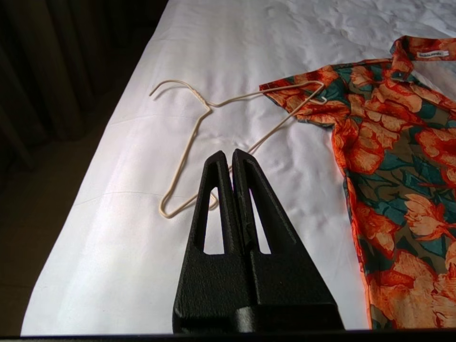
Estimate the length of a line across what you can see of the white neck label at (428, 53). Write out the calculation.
True size ≈ 6.1 cm
Opposite edges: (417, 55), (448, 52)
Apparent size = √((448 - 417)² + (55 - 52)²) = 31 px
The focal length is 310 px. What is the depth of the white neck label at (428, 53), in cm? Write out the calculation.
Depth = focal length × true size / apparent size = 310 × 6.1 / 31 = 61.0 cm
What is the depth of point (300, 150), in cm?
45.4
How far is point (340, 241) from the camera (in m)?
0.353
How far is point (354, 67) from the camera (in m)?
0.606
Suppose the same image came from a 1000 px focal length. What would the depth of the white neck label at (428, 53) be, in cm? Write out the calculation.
Depth = focal length × true size / apparent size = 1000 × 6.1 / 31 = 196.8 cm
